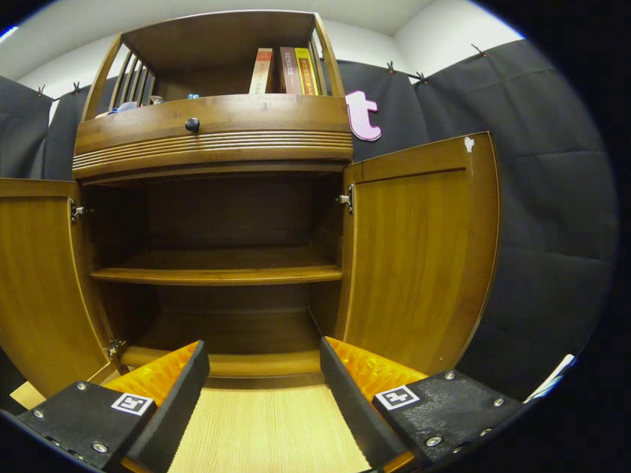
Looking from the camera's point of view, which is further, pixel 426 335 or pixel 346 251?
pixel 346 251

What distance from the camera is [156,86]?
61.4cm

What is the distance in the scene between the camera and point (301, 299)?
932 millimetres

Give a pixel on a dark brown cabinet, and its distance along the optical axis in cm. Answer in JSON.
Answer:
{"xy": [215, 136], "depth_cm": 35.8}

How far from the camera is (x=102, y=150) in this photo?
0.985ft

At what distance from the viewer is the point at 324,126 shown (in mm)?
404

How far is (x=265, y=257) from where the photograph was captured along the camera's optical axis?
62.4 centimetres

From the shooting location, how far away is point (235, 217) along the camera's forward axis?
2.617 ft

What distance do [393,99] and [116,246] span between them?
56.87 inches

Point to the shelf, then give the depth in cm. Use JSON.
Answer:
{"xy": [215, 275], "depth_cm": 46.3}

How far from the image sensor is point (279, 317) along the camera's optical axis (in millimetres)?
885

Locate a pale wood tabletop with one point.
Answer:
[264, 435]

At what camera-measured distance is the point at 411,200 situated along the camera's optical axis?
0.296 meters

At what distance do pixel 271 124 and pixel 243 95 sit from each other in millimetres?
93

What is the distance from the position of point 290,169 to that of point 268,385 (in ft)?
2.171

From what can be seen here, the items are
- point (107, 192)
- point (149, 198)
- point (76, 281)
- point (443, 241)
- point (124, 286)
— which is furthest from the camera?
point (149, 198)

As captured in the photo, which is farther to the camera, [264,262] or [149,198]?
[149,198]

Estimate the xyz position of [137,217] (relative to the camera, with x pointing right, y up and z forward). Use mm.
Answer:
(-584, 72, 631)

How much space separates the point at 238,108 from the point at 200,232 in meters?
0.554

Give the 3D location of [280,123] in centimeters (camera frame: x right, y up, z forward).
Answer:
(-5.3, 23.0, 38.5)
